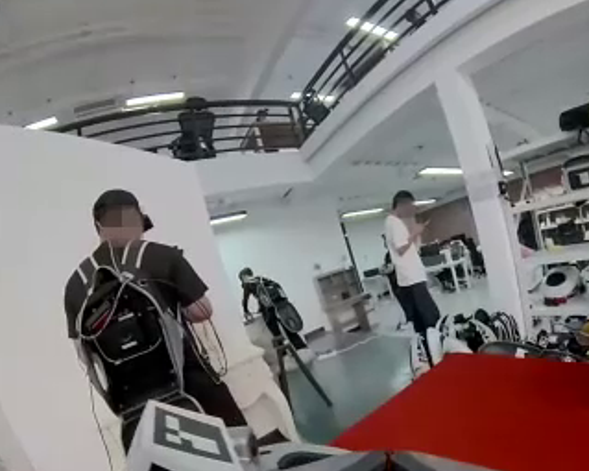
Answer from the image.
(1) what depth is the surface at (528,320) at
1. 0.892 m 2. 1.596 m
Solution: 2
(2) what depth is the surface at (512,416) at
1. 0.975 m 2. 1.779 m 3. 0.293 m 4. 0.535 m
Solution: 3
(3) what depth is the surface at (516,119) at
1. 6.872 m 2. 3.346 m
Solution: 2
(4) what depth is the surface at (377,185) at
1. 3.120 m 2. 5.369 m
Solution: 2
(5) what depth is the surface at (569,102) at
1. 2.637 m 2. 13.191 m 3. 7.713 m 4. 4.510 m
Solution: 1
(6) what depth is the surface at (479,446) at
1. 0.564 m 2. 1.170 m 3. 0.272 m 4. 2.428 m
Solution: 3
